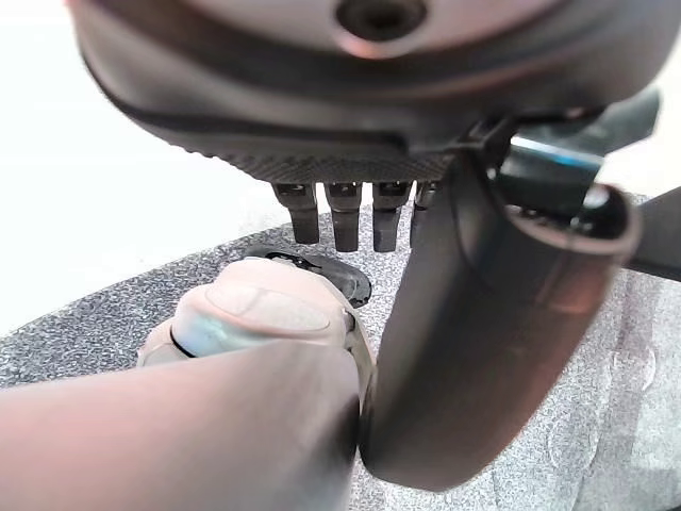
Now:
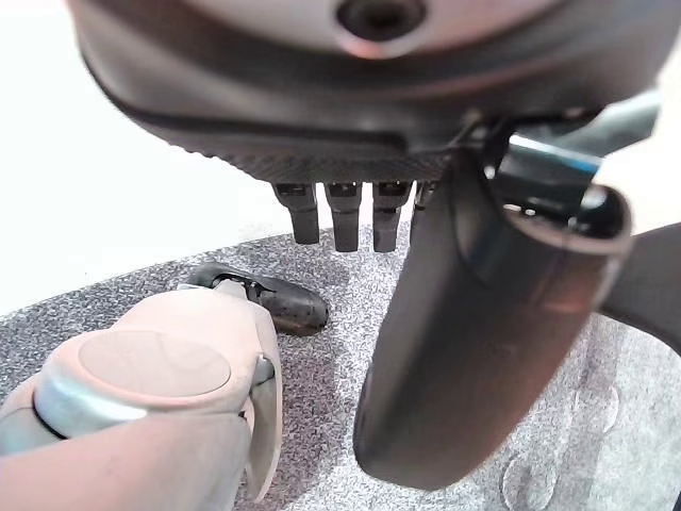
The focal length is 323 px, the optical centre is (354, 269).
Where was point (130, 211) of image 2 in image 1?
[177, 199]
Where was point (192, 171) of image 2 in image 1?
hidden
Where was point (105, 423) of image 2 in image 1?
[258, 344]
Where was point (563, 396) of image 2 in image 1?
[601, 357]
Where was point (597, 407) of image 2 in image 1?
[635, 366]
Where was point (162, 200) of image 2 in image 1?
[206, 187]
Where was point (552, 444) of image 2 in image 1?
[593, 404]
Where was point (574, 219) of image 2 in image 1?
on the gripper
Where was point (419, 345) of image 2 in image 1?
on the gripper
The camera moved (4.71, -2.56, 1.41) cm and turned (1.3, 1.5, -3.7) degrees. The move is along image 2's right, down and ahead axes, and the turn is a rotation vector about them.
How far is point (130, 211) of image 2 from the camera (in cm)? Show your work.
In image 1: (177, 199)
Lens distortion: small
Corrected for the turn = (177, 199) rotated by (-1.3, -1.5, 3.7) degrees = (172, 194)
Parallax in x = 172 − 130 = 42 px
Pixels from centre = 172 − 354 = -182 px
Depth = (focal length × move right − pixels from centre × move ahead) / parallax = (323 × 4.71 − (-182) × 1.41) / 42 = (1521.33 − (-256.62)) / 42 = 1777.95 / 42 = 42.3 cm
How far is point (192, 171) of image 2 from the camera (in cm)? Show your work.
In image 1: hidden, so can't triangulate
Depth ≈ 44.8 cm
